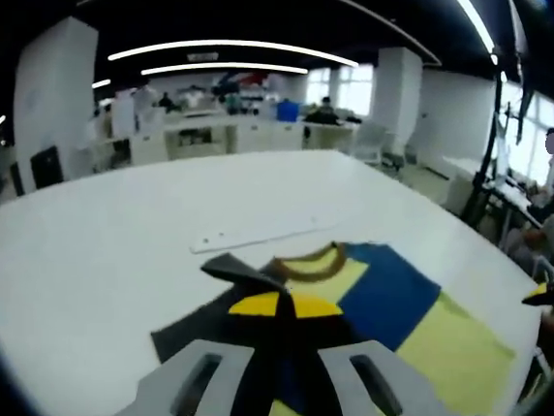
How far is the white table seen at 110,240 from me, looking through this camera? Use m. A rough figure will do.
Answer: approximately 0.33 m
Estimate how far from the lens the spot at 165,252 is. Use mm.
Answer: approximately 326 mm
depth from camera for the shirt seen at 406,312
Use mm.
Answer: approximately 223 mm
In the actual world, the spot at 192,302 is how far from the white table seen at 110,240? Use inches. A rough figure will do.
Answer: approximately 10 in
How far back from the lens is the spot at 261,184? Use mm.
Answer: approximately 602 mm
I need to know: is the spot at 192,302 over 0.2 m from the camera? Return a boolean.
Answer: true
